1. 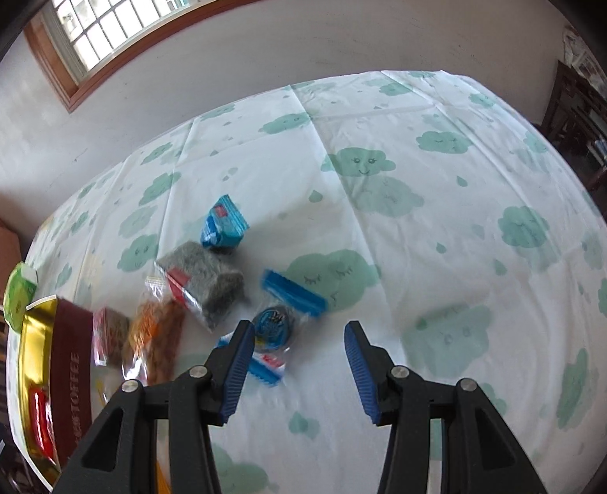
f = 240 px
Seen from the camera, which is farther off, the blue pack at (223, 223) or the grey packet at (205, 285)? blue pack
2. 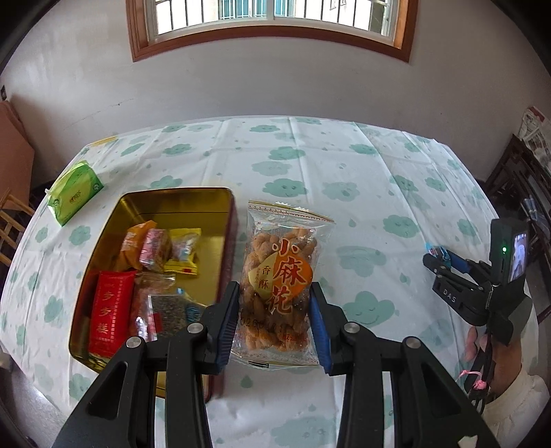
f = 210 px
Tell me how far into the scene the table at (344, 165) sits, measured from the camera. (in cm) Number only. 37.0
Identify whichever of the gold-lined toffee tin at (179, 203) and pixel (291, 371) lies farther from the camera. gold-lined toffee tin at (179, 203)
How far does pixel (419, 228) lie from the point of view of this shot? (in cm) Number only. 28.7
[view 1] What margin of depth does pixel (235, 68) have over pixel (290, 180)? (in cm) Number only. 55.1
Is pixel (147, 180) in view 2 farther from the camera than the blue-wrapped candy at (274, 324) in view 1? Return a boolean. true
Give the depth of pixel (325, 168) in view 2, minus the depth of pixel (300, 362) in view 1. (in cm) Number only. 23.4
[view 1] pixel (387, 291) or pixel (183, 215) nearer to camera pixel (387, 291)
